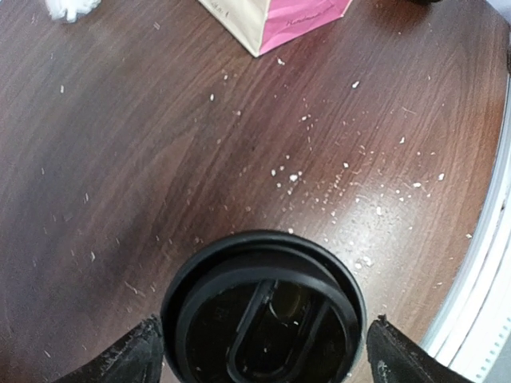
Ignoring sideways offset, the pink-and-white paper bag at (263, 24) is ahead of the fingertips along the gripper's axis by 14 centimetres.
